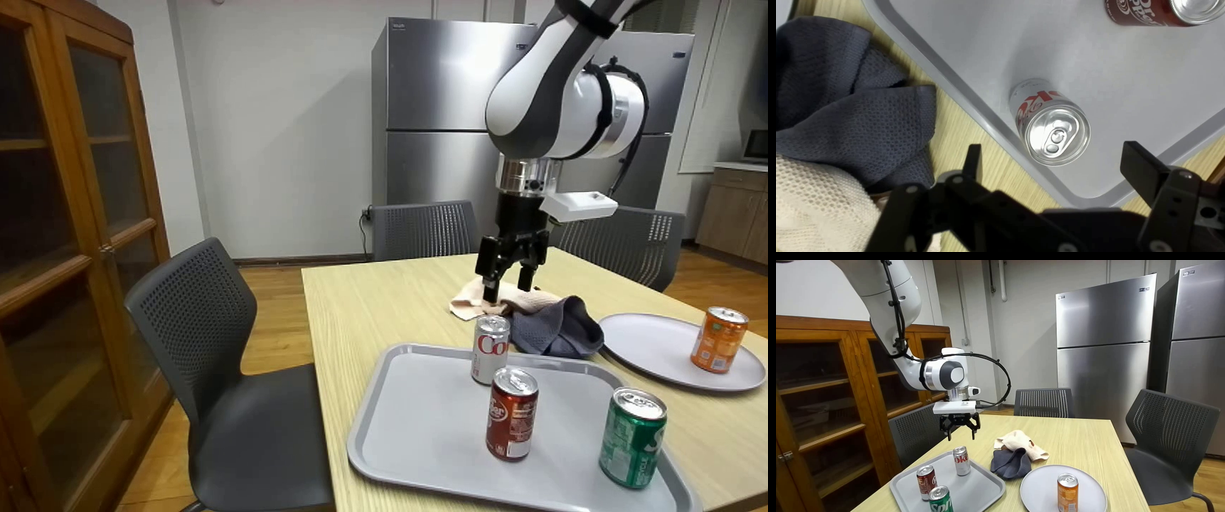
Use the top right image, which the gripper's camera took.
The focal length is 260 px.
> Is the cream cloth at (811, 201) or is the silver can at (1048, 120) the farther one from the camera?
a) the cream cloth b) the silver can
a)
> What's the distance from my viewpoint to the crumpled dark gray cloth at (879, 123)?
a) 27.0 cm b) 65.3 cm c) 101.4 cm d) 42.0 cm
a)
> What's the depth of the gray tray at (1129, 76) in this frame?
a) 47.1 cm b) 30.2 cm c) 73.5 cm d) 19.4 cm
b)
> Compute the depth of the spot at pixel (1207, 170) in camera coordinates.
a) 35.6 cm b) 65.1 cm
a)
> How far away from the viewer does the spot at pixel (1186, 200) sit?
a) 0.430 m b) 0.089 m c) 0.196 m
b)
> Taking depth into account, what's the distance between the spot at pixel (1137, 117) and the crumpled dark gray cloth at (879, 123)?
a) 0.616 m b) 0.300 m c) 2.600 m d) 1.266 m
b)
